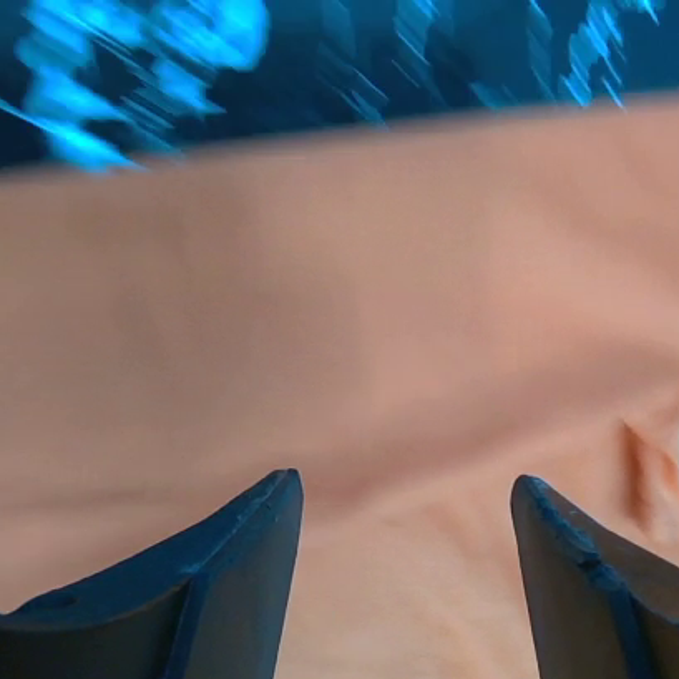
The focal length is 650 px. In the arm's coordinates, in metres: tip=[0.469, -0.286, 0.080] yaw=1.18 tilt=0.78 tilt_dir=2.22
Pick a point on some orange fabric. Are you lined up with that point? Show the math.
Orange fabric: at (641, 307)
Where the gripper would land, going straight down: (319, 426)
Gap right in the picture ≈ 0.129 m
Gap up in the picture ≈ 0.035 m
Picture right, in the arm's axes = (cos(yaw), sin(yaw)) = (cos(1.18), sin(1.18)) = (0.381, 0.925)
Picture up, in the arm's axes = (-sin(yaw), cos(yaw)) = (-0.925, 0.381)
Move = gap right × picture right + gap up × picture up = 0.129 × (0.381, 0.925) + 0.035 × (-0.925, 0.381) = (0.017, 0.133) m
New position = tip + move = (0.469, -0.286) + (0.017, 0.133) = (0.486, -0.153) m
Distance to move = √(0.017² + 0.133²) = 0.134 m
Lined up (within 0.02 m)? 0.134 ≥ 0.02, so no
